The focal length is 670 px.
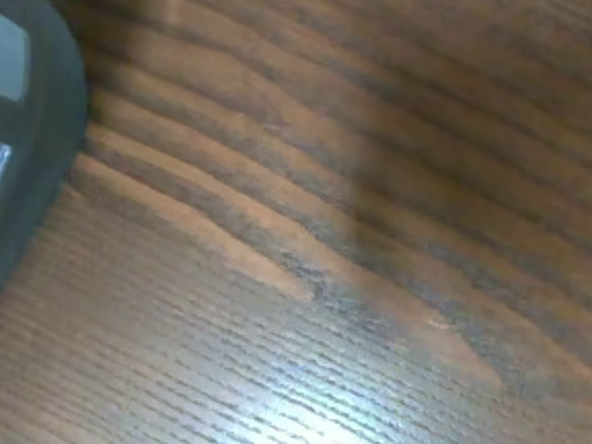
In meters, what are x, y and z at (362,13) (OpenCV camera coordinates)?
(0.020, -0.060, 0.198)

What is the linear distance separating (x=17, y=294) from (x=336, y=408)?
10.7 centimetres

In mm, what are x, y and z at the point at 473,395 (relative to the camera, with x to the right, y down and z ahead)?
(52, 50, 186)

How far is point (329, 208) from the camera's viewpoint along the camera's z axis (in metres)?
0.198

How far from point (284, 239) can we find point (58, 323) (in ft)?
0.254

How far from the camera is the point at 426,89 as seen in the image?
192 millimetres

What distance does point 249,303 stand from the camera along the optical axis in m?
0.204

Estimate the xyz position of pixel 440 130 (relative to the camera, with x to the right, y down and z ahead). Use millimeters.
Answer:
(42, -26, 191)

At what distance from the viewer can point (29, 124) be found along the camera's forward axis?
0.585 ft

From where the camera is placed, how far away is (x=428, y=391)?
18.9 centimetres

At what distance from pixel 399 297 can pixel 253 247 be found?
0.046 metres

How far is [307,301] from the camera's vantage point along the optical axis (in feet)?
0.654

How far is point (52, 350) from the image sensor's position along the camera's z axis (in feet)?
0.722

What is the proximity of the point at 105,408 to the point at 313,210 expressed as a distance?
9.0 centimetres

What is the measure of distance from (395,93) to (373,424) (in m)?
0.097

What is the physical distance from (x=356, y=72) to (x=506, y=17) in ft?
0.149

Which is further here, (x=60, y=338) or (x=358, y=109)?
(x=60, y=338)

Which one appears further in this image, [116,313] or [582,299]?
[116,313]

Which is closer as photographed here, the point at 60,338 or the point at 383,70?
the point at 383,70

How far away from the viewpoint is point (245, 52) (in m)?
0.206

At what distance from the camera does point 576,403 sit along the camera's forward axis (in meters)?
0.178
